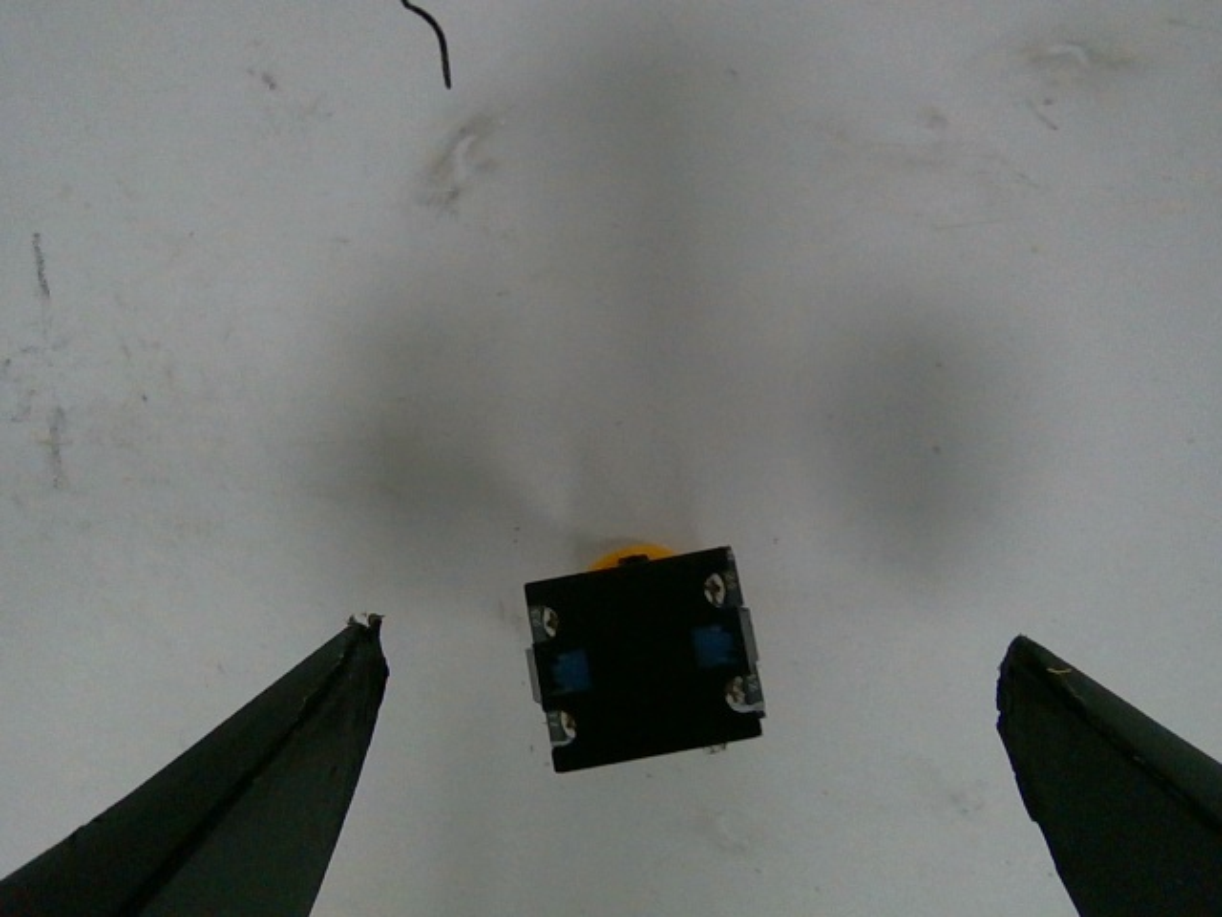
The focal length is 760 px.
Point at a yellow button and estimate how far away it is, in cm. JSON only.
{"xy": [644, 656], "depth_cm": 11.8}
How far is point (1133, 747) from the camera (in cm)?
7.7
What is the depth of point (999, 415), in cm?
19.5
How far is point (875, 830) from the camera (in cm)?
18.1
